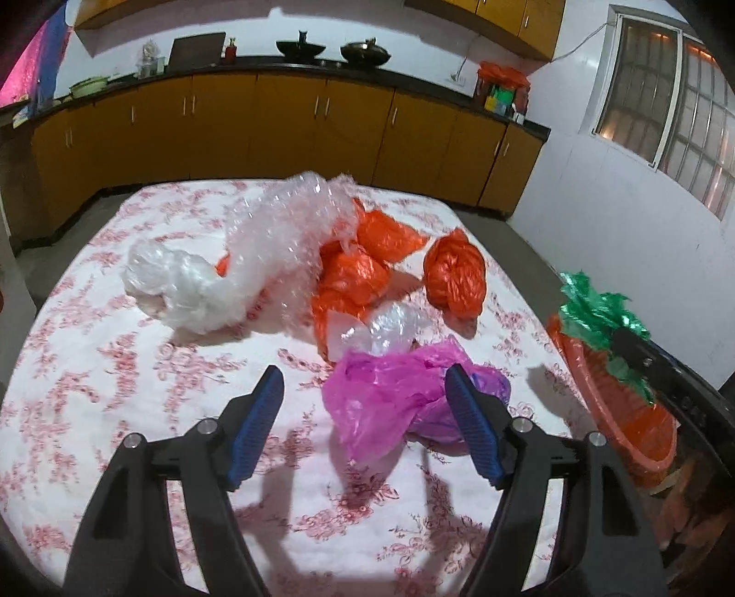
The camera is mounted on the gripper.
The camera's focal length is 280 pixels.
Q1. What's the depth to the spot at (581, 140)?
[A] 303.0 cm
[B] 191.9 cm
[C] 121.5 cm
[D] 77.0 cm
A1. C

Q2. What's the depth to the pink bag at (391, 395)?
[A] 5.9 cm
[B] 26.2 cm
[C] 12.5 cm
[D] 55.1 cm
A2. C

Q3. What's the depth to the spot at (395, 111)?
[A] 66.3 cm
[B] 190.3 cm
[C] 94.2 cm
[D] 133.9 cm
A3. D

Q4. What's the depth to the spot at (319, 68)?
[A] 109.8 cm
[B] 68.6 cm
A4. A

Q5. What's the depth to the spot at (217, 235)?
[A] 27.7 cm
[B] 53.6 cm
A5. A

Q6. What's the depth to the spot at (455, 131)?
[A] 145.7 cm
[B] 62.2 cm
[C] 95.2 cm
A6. A

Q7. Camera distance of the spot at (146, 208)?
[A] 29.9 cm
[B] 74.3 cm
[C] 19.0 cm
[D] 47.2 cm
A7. A

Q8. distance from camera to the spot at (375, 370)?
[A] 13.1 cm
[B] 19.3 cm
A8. A

